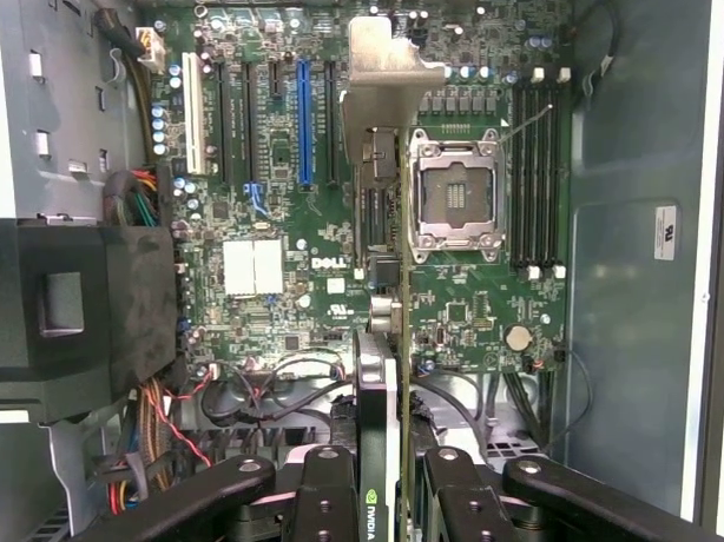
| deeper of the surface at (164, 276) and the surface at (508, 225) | surface at (508, 225) |
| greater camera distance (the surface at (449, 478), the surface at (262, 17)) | surface at (262, 17) |
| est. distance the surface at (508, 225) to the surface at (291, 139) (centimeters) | 18.1 |
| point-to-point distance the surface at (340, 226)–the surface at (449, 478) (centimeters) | 28.1 |
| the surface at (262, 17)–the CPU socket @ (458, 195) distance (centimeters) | 19.9 |
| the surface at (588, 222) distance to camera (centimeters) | 34.4 |
